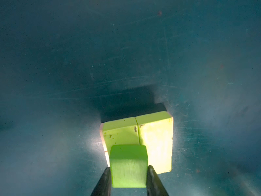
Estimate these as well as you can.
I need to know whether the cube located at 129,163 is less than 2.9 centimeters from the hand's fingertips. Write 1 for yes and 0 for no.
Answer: 1
